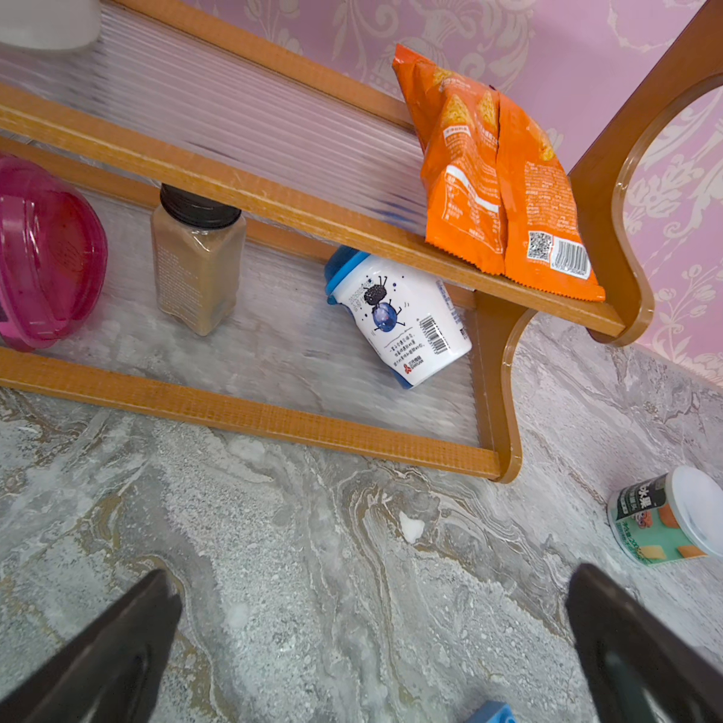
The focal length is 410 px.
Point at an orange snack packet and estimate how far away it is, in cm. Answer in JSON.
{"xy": [452, 103], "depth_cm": 21.6}
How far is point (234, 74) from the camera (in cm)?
24.0
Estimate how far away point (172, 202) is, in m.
0.220
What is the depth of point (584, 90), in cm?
38.2
